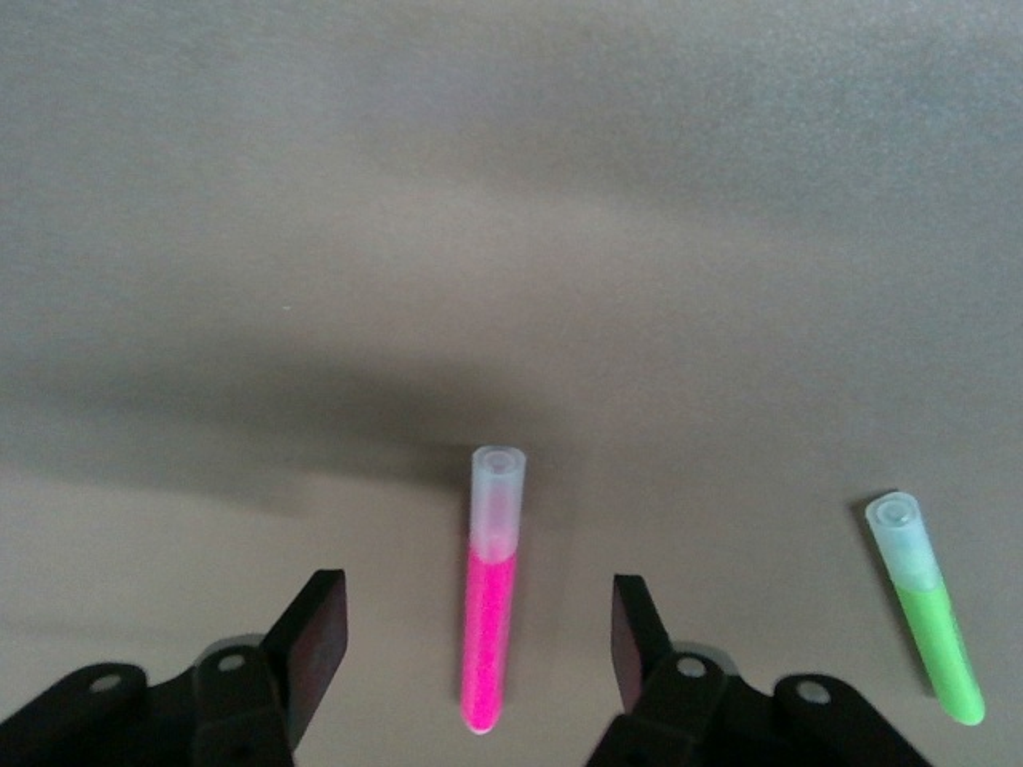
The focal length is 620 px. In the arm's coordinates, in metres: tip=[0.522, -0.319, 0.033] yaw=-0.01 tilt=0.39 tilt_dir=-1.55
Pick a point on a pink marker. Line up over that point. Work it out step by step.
Pink marker: pixel (499, 467)
Going straight down, the gripper lands at: (480, 547)
Offset right in the image ≈ 0.007 m
Offset up in the image ≈ 0.027 m
Image right, in the arm's axes = (cos(yaw), sin(yaw)) = (cos(-0.01), sin(-0.01)) = (1.000, -0.010)
Image up, in the arm's axes = (-sin(yaw), cos(yaw)) = (0.010, 1.000)
Move = offset right * image right + offset up * image up = 0.007 * (1.000, -0.010) + 0.027 * (0.010, 1.000) = (0.007, 0.027) m
Goal = tip + move = (0.522, -0.319) + (0.007, 0.027) = (0.529, -0.292) m
Distance to move = sqrt(0.007^2 + 0.027^2) = 0.028 m
Lined up already (within 0.02 m)? 0.028 >= 0.02, so no
